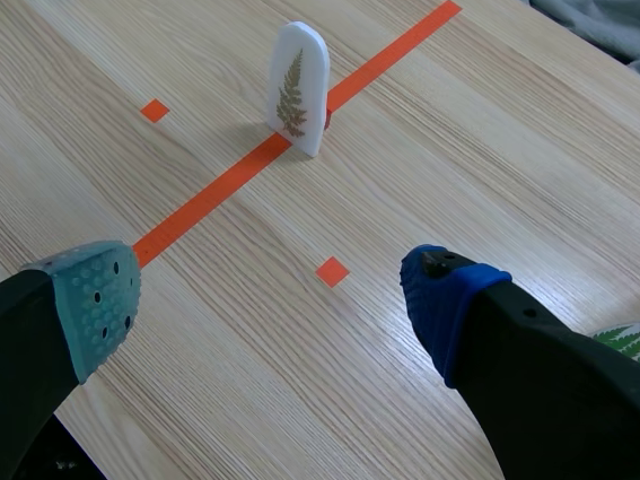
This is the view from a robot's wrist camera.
> How far is point 233,147 from where the picture was taken in metres? Roughly is fine.
0.39m
> How far is point 236,464 from where the picture was taken in metres? Roughly is fine.
0.28m
> How far is point 183,119 from where the picture was taken in metres? Roughly is fine.
0.39m
> How far is point 71,320 from where the picture was taken in metres? Roughly is fine.
0.10m
